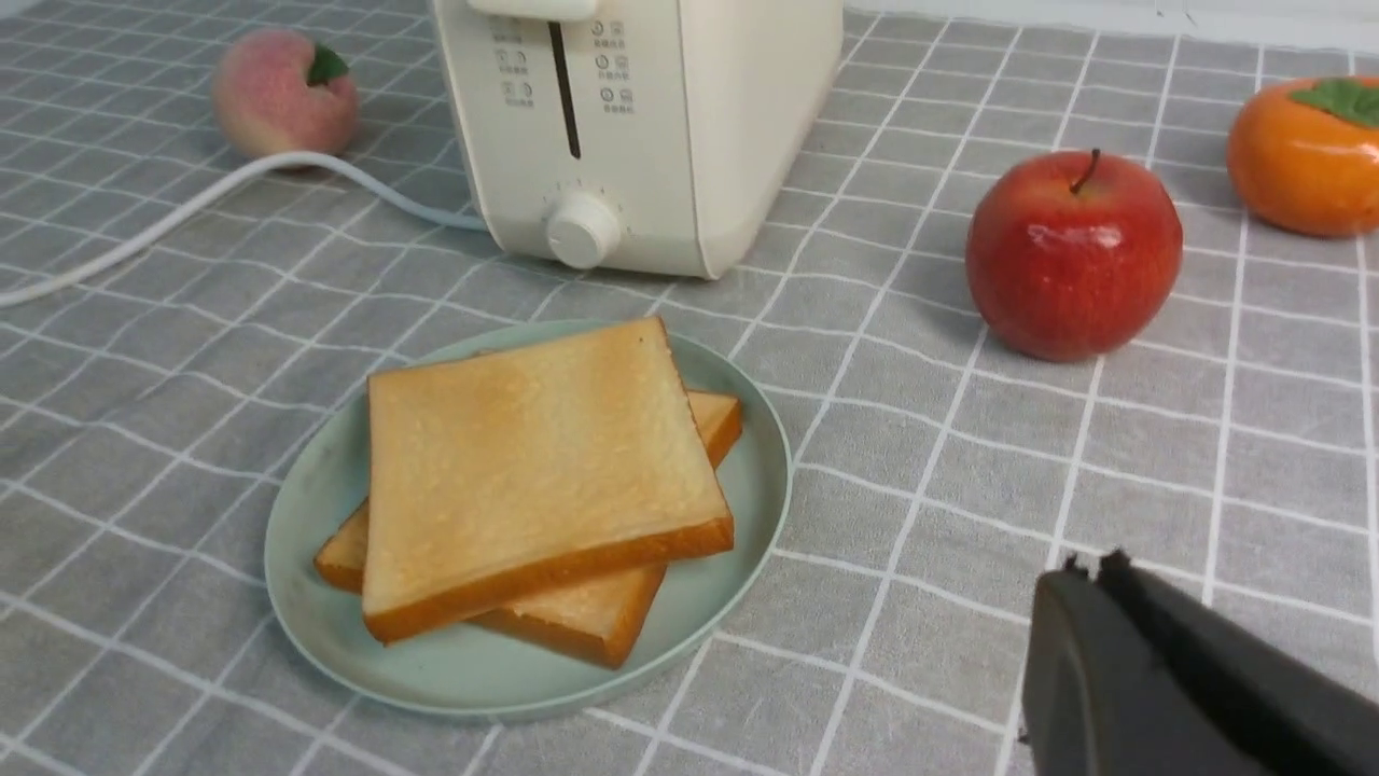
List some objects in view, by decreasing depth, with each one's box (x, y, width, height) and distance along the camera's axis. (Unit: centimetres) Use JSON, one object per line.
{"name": "pink peach", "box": [211, 28, 148, 129], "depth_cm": 53.6}
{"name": "orange persimmon", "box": [1226, 77, 153, 161], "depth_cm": 42.7}
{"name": "white toaster", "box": [431, 0, 413, 279], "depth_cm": 39.6}
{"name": "red apple", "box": [965, 150, 218, 212], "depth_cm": 36.3}
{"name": "slice of toast", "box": [362, 317, 372, 328], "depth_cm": 33.1}
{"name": "light green plate", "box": [265, 320, 528, 402], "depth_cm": 31.4}
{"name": "slice of toast", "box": [314, 391, 428, 278], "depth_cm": 30.3}

